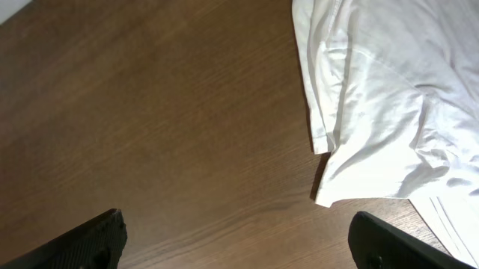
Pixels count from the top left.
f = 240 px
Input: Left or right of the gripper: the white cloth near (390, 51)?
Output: right
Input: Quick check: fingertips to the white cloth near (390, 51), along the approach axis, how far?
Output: ~22.7 cm
